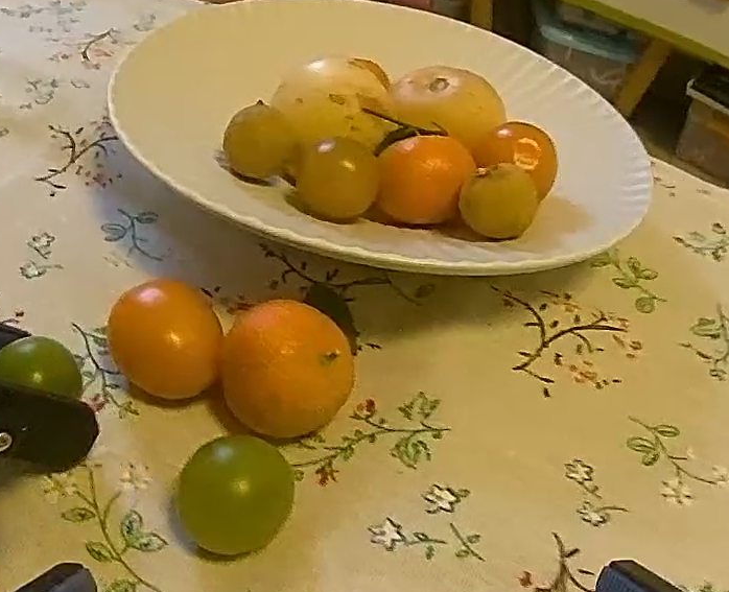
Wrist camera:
Prompt: Depth of the surface at (x=279, y=423) from the viewer (cm)? No need to be exact.
Response: 20

Prompt: How far from the camera would you say the surface at (x=120, y=112) is (cm)? No need to be exact.
Response: 26

Prompt: How much distance separates the camera from the surface at (x=656, y=535) (cm)? No need to be exact.
Response: 20

Prompt: Please give distance of the surface at (x=563, y=416) from the surface at (x=268, y=163). Measure in cm. No need to be exact.
Response: 13

Prompt: Depth ordering question: the surface at (x=222, y=344) in front of the surface at (x=268, y=163) relative to the camera? True or false?
Response: True.

